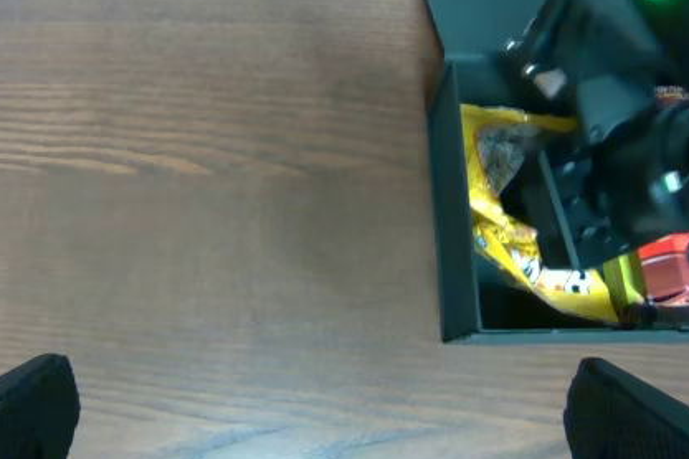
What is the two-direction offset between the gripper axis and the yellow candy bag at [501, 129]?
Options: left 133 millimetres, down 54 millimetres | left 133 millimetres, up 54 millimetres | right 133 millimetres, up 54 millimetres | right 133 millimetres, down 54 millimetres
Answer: right 133 millimetres, down 54 millimetres
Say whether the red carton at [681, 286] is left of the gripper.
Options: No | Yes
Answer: No
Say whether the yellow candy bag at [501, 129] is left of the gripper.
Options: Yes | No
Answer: No
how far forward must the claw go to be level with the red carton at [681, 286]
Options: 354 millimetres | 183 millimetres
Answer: 183 millimetres
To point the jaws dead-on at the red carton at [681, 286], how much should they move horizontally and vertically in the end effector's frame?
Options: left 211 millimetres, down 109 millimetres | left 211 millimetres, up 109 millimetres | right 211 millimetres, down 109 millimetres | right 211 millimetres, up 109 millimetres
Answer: right 211 millimetres, down 109 millimetres
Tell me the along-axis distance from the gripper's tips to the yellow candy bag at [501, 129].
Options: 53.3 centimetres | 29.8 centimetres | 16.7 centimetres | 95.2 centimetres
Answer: 29.8 centimetres
